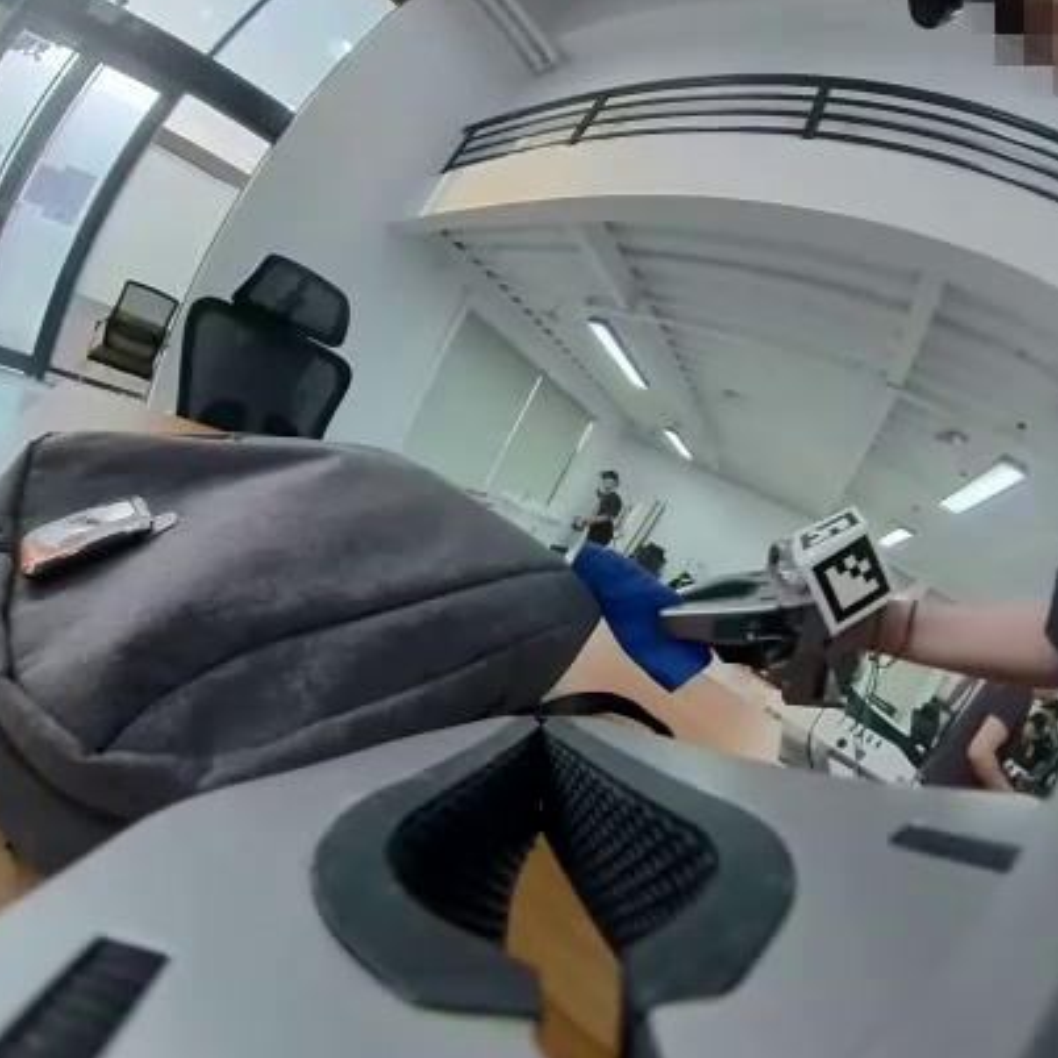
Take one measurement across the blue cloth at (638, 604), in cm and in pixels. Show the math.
Actual span ≈ 14.6 cm
Opposite edges: (601, 548), (689, 679)
Span in the image = sqrt((689 - 601)^2 + (679 - 548)^2) = 158 px
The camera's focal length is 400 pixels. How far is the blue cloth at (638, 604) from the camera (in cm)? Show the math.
Distance from the camera = focal length * actual span / span in the image = 400 * 14.6 / 158 = 37.0 cm
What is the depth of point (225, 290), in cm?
238.2
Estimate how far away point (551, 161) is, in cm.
201.6
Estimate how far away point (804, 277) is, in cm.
174.5
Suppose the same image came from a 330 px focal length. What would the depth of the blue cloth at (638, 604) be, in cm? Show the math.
Distance from the camera = focal length * actual span / span in the image = 330 * 14.6 / 158 = 30.5 cm
